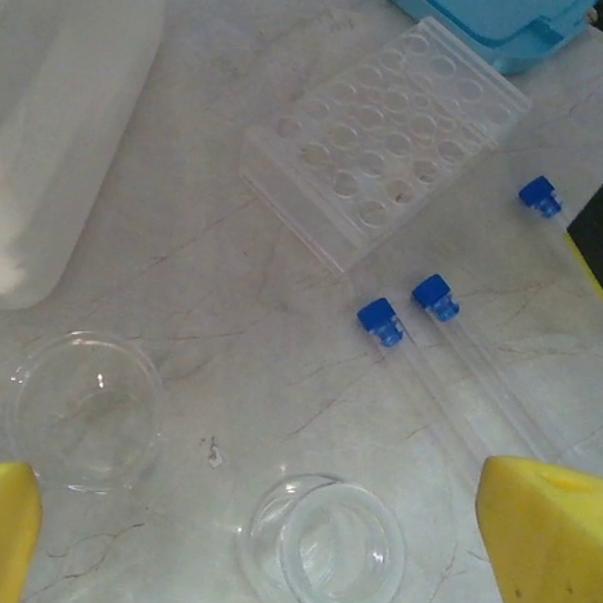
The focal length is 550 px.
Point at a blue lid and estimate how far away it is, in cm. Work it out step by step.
Pixel: (379, 320)
Endpoints: (370, 304), (393, 345)
Apparent size = √((393 − 370)² + (345 − 304)²) = 47 px
True size ≈ 2.1 cm
Distance = focal length × true size ÷ apparent size = 550 × 2.1 ÷ 47 = 24.6 cm
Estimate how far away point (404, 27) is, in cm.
33.7
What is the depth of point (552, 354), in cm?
26.1
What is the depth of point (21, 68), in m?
0.126
